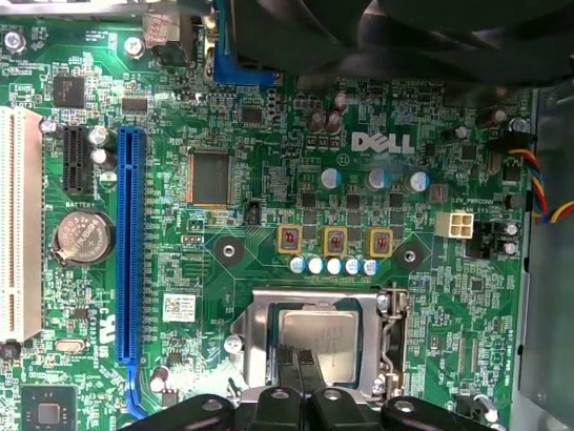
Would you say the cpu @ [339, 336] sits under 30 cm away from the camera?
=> Yes.
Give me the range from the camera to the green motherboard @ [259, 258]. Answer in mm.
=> 170
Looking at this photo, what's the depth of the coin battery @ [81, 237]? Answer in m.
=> 0.158
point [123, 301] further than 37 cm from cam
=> No.
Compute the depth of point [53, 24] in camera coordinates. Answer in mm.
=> 163
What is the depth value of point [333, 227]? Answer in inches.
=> 6.5
